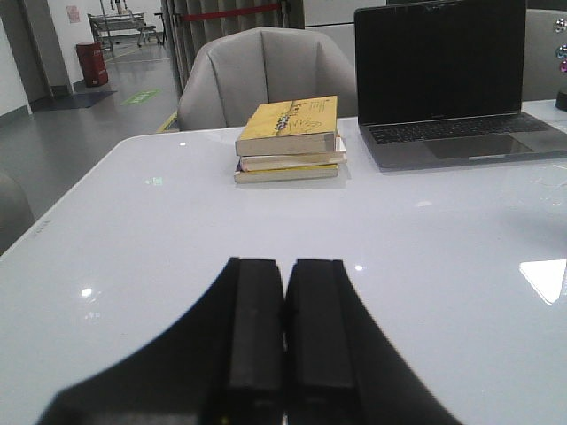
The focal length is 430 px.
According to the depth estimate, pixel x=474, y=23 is 771 mm from the camera.
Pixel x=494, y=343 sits 328 mm from the camera.
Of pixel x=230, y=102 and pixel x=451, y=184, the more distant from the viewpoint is pixel x=230, y=102.
